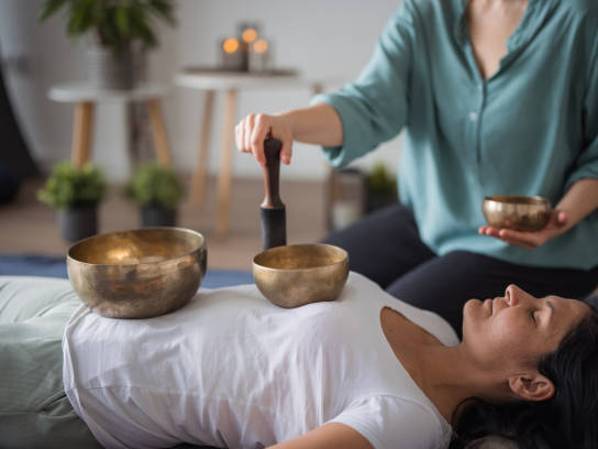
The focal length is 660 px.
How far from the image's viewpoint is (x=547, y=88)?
61.2 inches

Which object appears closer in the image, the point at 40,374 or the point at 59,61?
the point at 40,374

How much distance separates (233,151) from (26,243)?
1.82 meters

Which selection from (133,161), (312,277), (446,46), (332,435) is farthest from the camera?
(133,161)

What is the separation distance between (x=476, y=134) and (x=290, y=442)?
0.97 meters

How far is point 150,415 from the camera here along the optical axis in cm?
112

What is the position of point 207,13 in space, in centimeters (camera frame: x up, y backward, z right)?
(151, -474, -66)

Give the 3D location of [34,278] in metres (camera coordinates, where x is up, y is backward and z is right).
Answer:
(-0.12, -1.52, -0.60)

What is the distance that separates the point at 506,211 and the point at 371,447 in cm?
68

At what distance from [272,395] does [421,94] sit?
0.96m

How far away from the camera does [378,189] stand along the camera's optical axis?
359 cm

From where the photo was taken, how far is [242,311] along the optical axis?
1165 millimetres

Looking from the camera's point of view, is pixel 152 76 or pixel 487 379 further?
pixel 152 76

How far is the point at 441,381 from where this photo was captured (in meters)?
1.21

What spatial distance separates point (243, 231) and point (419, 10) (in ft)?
6.83

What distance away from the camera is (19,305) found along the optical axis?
1.41 meters

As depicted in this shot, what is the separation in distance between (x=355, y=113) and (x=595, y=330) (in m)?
0.73

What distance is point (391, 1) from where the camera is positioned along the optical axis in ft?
14.4

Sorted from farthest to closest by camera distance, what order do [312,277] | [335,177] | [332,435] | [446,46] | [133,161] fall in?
[133,161], [335,177], [446,46], [312,277], [332,435]

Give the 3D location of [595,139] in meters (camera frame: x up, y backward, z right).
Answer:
(0.20, -1.55, 0.70)

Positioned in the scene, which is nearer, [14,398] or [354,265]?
[14,398]

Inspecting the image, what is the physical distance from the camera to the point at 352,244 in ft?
5.91

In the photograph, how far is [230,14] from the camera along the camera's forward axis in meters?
4.70
